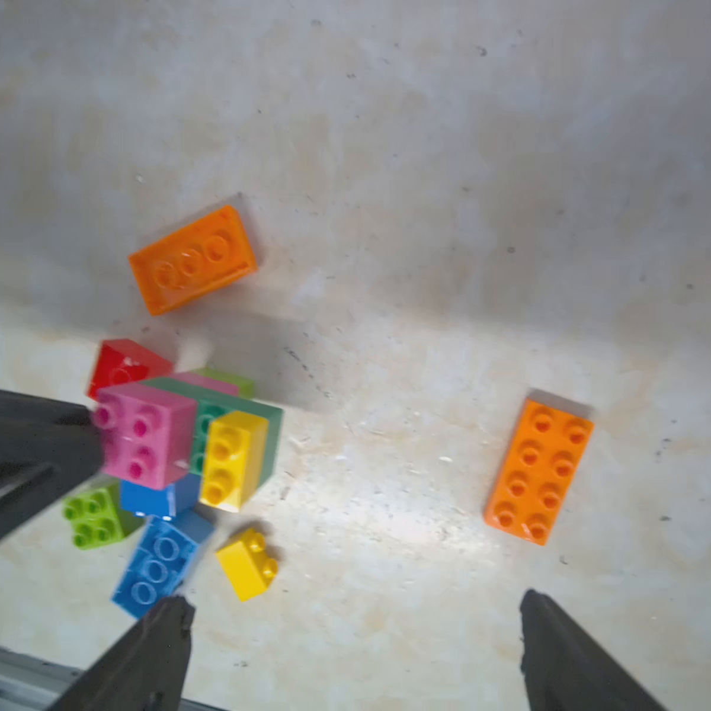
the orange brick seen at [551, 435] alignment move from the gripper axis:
Right 93 millimetres / down 22 millimetres
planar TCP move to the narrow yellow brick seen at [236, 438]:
Left 46 millimetres / up 3 millimetres
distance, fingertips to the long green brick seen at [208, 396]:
110 millimetres
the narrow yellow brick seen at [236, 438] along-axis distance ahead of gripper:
60 millimetres
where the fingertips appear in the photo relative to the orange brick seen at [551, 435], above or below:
Below
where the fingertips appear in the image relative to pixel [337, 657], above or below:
Above
